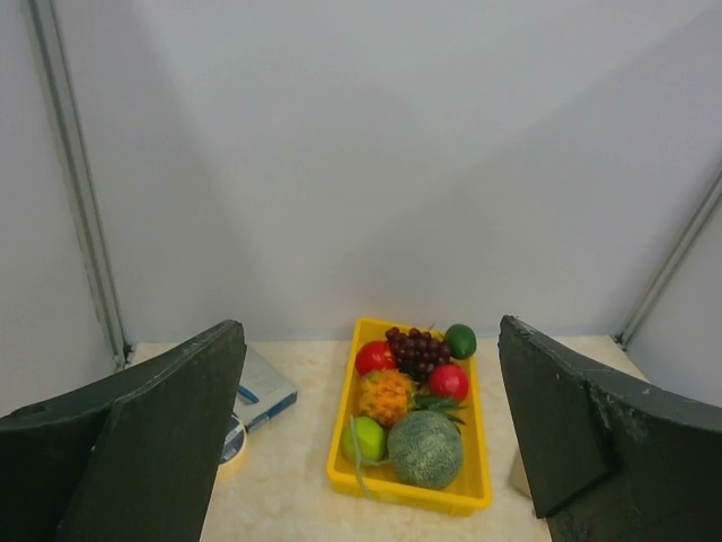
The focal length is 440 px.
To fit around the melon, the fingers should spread 109 mm.
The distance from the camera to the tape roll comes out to 695 mm.
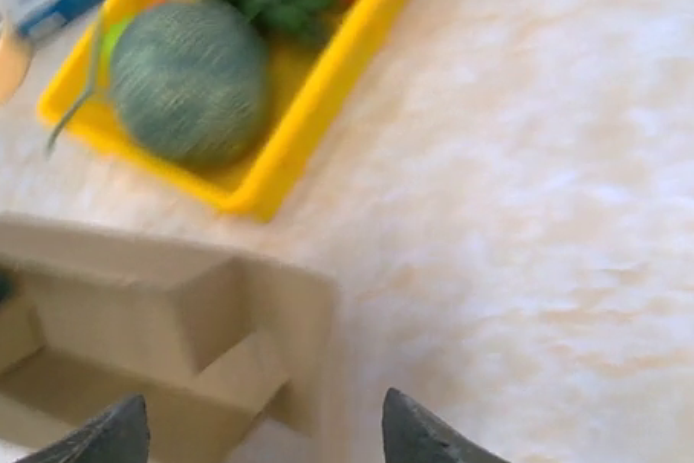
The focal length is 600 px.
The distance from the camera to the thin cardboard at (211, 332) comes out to 251 mm.
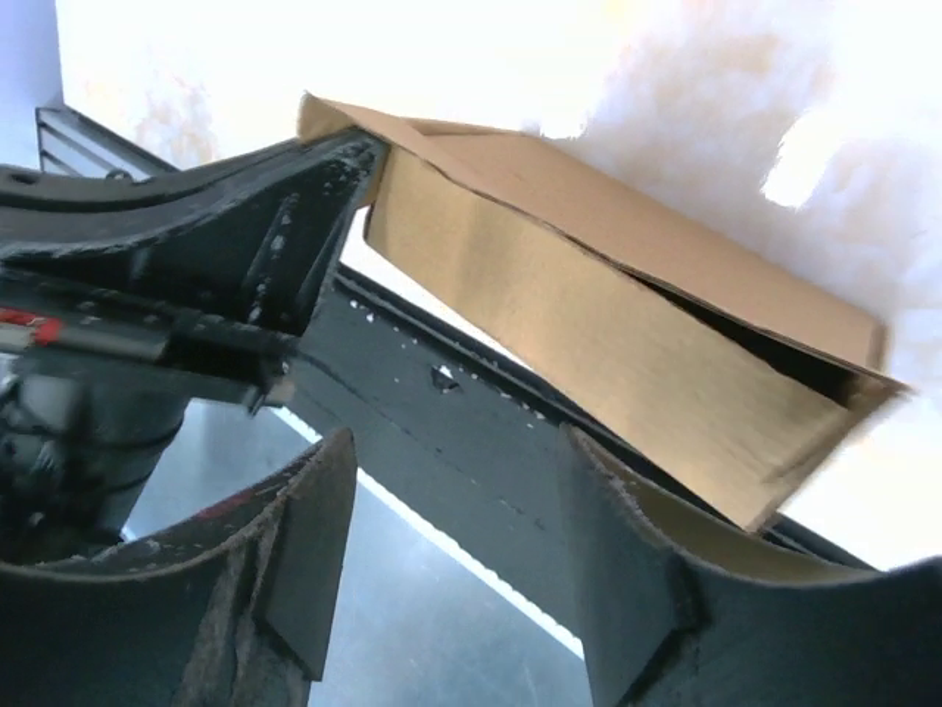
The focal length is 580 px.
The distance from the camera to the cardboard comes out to 162 mm.
